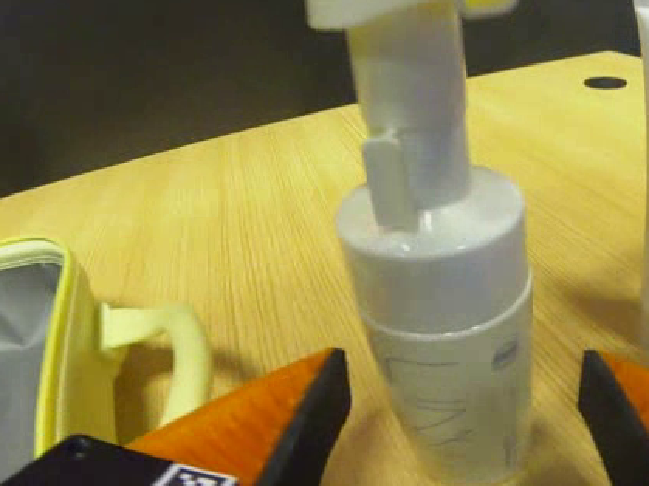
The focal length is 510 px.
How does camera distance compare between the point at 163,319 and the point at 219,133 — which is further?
the point at 219,133

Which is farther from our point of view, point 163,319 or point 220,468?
point 163,319

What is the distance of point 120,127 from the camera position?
0.564m

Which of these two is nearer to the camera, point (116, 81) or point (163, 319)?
point (163, 319)

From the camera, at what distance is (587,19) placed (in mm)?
563

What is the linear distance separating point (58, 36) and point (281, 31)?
27.1cm

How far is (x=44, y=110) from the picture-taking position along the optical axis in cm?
52.2

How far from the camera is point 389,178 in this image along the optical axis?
9.7 centimetres

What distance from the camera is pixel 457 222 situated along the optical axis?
9.9 centimetres

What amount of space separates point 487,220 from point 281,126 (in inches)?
20.22

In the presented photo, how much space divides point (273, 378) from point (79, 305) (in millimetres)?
151

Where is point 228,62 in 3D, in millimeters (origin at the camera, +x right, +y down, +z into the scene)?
(-122, -229, 538)

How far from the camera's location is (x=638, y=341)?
20.3 cm

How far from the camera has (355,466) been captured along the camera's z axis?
0.197m

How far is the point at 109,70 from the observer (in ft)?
1.674

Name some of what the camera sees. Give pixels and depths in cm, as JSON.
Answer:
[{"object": "white pump bottle", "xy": [439, 291], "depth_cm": 10.3}]

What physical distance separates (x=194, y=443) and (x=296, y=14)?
53.5 cm

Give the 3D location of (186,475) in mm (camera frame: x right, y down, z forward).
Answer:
(-30, 52, 85)
